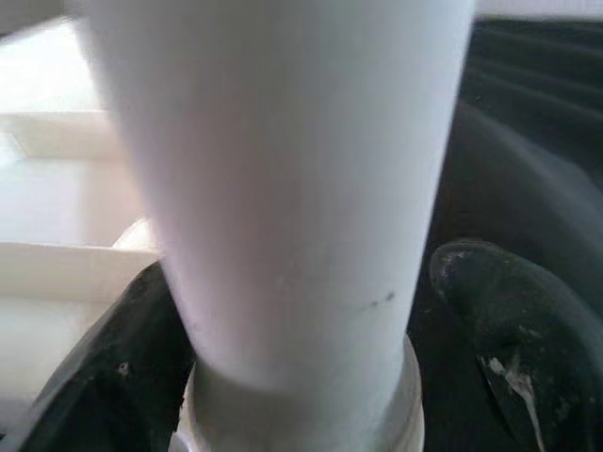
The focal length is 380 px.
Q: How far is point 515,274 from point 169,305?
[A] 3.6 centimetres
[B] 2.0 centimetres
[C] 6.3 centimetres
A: [C]
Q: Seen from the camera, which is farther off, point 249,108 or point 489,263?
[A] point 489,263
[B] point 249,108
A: [A]
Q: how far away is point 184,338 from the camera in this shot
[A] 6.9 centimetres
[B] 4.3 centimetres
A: [A]
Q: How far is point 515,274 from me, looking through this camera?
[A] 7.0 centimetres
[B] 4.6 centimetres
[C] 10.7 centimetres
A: [A]
